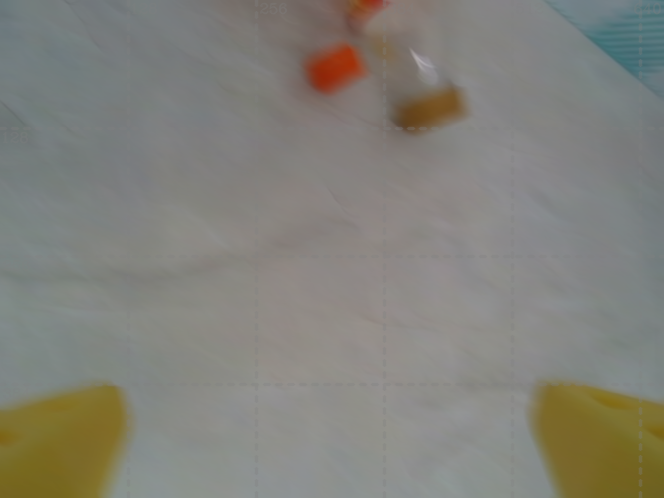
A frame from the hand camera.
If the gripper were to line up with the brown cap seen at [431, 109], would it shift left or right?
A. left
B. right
B.
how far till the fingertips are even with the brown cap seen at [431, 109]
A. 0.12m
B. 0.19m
B.
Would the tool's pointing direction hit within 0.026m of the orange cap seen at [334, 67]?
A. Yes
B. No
B.
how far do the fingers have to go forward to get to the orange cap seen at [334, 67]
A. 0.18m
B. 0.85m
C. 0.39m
A.
